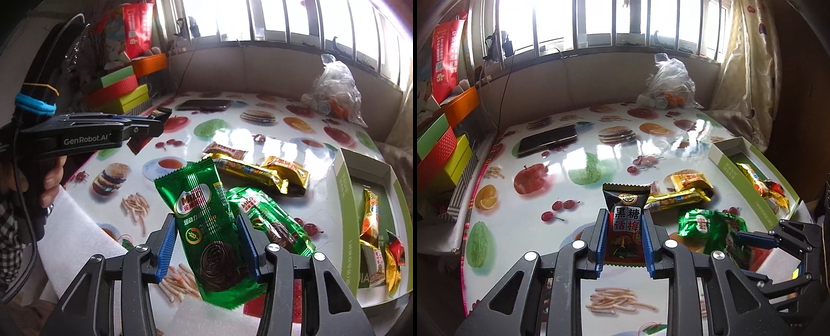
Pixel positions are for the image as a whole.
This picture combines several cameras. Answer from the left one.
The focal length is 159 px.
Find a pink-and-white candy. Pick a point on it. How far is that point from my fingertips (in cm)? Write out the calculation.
Where the fingertips would meet: pixel (207, 220), depth ≈ 12.9 cm
Pink-and-white candy: pixel (227, 151), depth ≈ 25.2 cm
Forward = object depth − fingertip depth = 25.2 − 12.9 = 12.3 cm
Right of the fingertips ≈ 3.4 cm
Down from the fingertips ≈ -7.6 cm
Straight-line distance = √(forward² + right² + down²) = √(12.3² + 3.4² + (-7.6)²) = 14.9 cm
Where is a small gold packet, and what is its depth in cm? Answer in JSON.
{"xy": [286, 170], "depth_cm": 20.5}
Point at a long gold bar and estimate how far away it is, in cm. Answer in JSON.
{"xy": [247, 170], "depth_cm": 20.9}
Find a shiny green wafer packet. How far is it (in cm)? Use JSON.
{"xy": [206, 225], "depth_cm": 10.7}
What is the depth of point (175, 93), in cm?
65.3
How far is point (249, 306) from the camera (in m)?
0.109
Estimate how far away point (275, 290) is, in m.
0.046
